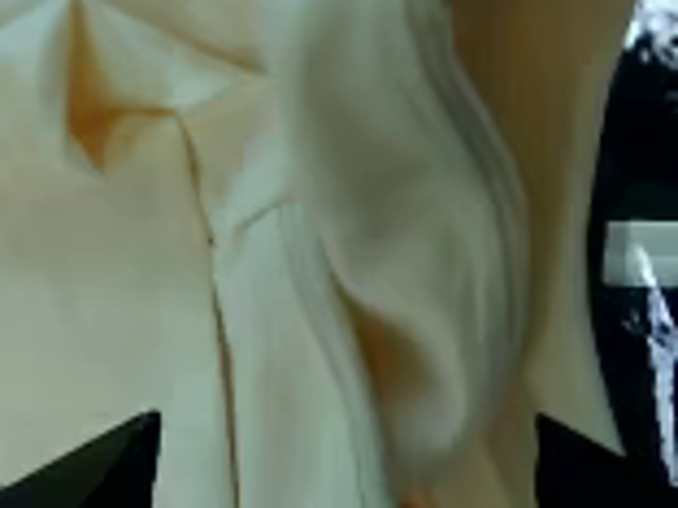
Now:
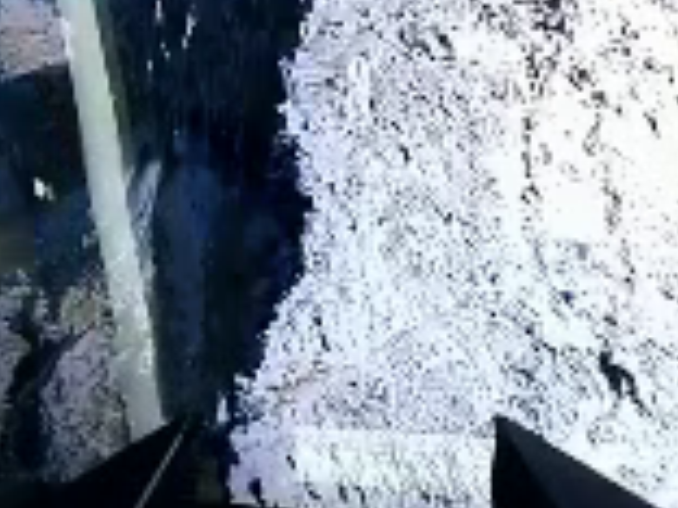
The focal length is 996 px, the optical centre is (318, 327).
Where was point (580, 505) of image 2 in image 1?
on the gripper
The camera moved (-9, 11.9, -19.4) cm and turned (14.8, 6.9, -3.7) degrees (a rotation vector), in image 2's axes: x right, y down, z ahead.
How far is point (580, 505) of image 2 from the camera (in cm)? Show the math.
Match in image 1: it moves with the camera, so can't triangulate
Depth ≈ 12.8 cm
